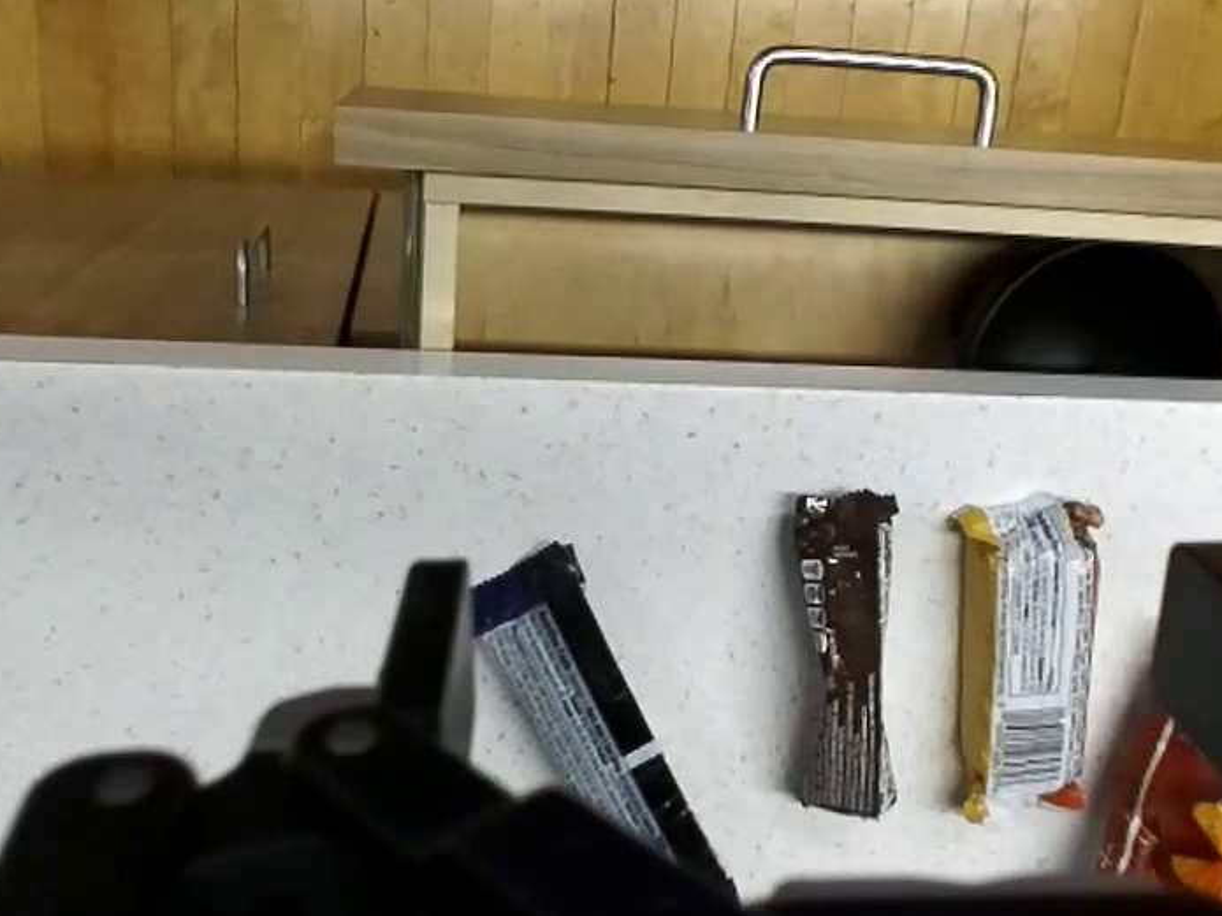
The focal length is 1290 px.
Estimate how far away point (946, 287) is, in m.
0.59
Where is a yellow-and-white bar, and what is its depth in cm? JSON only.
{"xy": [1032, 661], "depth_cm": 47.7}
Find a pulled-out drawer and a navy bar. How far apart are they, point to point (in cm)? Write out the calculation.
Pulled-out drawer: pixel (637, 150), depth ≈ 43.4 cm
Navy bar: pixel (595, 728), depth ≈ 45.7 cm
Difference across the image ≈ 20.0 cm
Depth difference = 45.7 - 43.4 = 2.3 cm
Distance = √(difference across the image² + depth difference²) = √(20.0² + 2.3²) = 20.1 cm
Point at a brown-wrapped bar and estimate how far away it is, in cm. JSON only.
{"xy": [848, 651], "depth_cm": 45.9}
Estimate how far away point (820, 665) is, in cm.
46.2
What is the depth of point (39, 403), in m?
0.41
